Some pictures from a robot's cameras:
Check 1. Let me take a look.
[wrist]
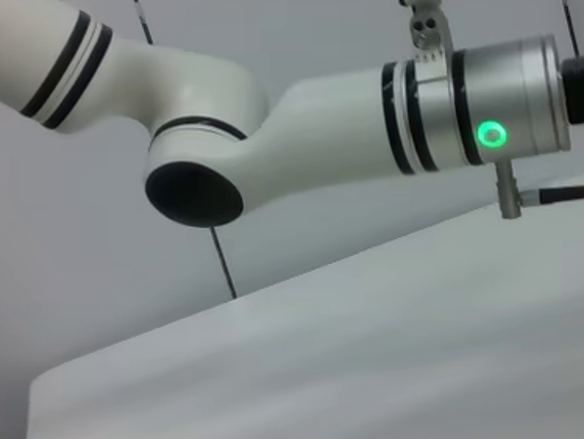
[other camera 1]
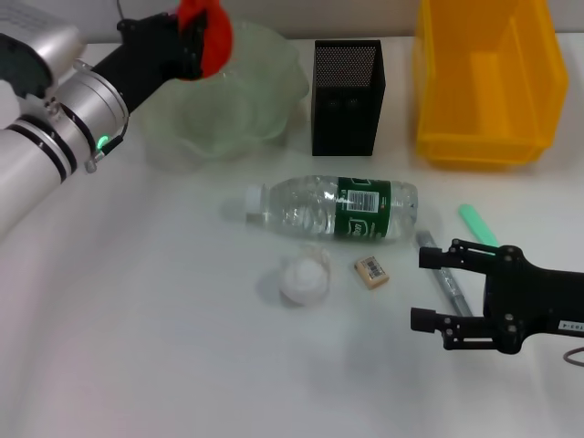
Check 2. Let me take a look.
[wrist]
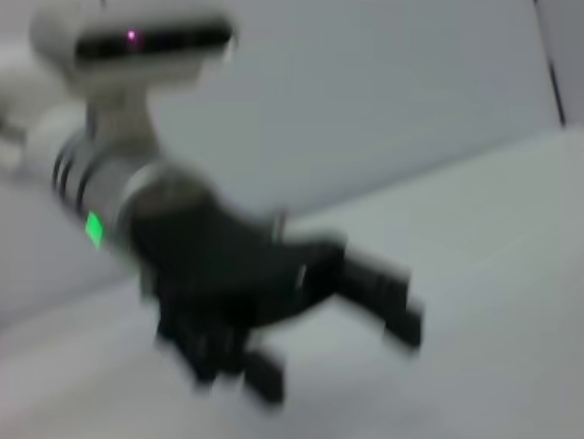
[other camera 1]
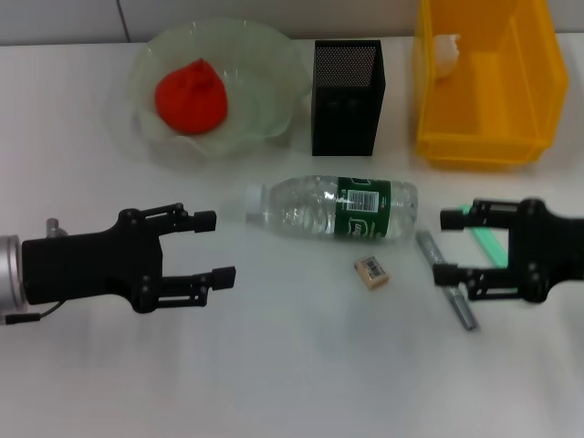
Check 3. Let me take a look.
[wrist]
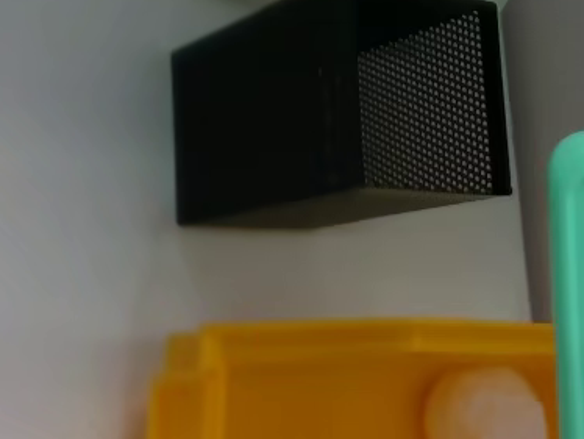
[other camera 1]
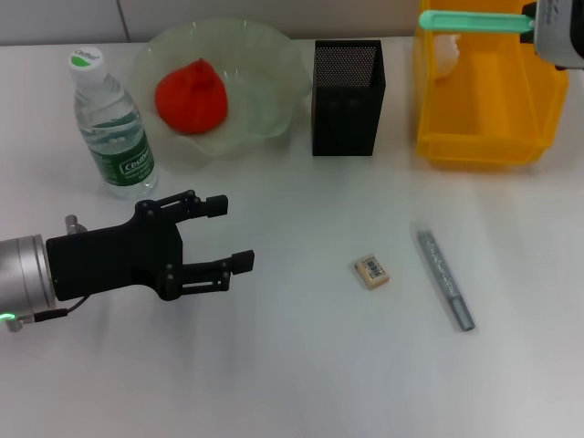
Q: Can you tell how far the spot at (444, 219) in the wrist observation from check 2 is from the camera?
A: The photo places the spot at (444, 219) in the wrist observation from check 2 at a depth of 77.6 cm.
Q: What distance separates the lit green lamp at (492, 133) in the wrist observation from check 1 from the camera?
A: The depth of the lit green lamp at (492, 133) in the wrist observation from check 1 is 45.0 cm.
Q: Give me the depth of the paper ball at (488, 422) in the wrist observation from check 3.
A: Seen from the camera, the paper ball at (488, 422) in the wrist observation from check 3 lies at a depth of 40.1 cm.
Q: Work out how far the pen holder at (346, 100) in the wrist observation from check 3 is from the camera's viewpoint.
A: The pen holder at (346, 100) in the wrist observation from check 3 is at a depth of 29.1 cm.
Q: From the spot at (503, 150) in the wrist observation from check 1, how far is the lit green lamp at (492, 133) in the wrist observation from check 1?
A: The lit green lamp at (492, 133) in the wrist observation from check 1 lies at a distance from the spot at (503, 150) in the wrist observation from check 1 of about 1.4 cm.
